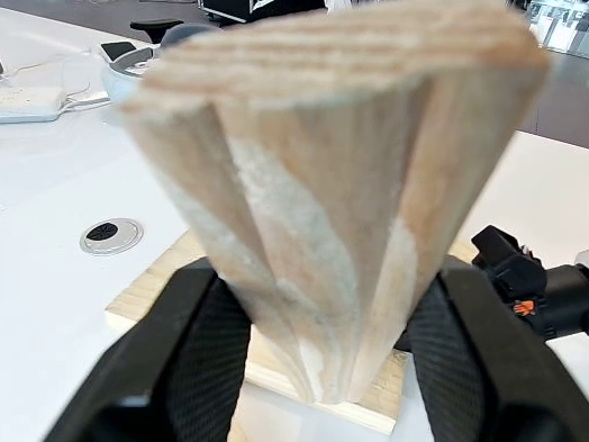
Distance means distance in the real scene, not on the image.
- how far away is point (36, 163) from point (29, 414)
No need to be exact.
- Around 37 cm.
- Give me the range from the camera to point (233, 84). No need to be exact.
- Maybe 5 cm.
- If you measured from the camera, would point (29, 414) or point (36, 163) be closer?
- Point (29, 414) is closest.
- Check: point (552, 186) nearer than 21 cm to camera? (Y/N)
- N
